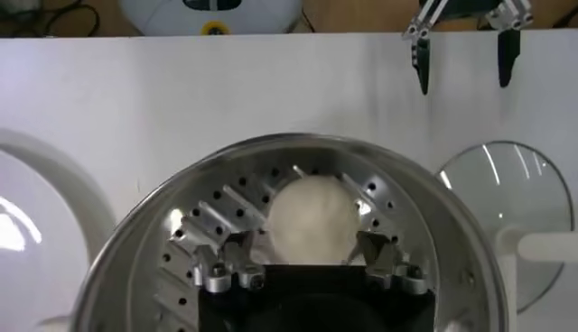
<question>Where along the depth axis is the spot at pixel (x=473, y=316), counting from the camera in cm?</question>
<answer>23.6</answer>
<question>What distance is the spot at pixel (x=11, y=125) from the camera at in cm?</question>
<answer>34.8</answer>
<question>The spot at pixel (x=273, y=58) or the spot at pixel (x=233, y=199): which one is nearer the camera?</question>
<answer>spot at pixel (x=233, y=199)</answer>
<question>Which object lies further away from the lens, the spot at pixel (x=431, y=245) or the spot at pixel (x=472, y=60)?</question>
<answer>spot at pixel (x=472, y=60)</answer>
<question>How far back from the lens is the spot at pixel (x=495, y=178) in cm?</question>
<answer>46.3</answer>
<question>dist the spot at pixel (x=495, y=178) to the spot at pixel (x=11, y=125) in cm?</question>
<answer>66.8</answer>
